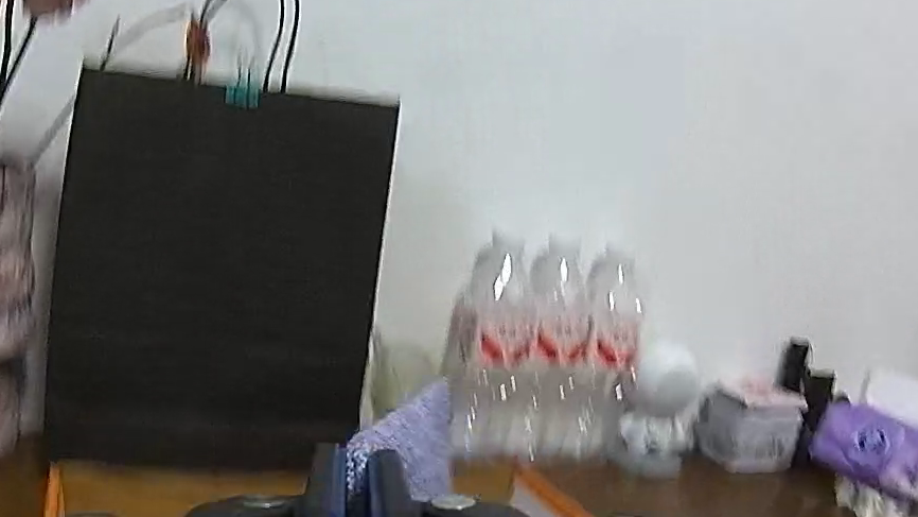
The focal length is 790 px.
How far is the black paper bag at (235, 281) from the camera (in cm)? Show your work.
Real size ≈ 25.3 cm
Edges: (54, 261), (374, 298)
Size in the image = sqrt((374 - 54)^2 + (298 - 261)^2) = 322 px
Depth = focal length * real size / size in the image = 790 * 25.3 / 322 = 62.1 cm
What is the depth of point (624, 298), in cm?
77.4
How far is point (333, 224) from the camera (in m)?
0.618
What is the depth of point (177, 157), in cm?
59.3
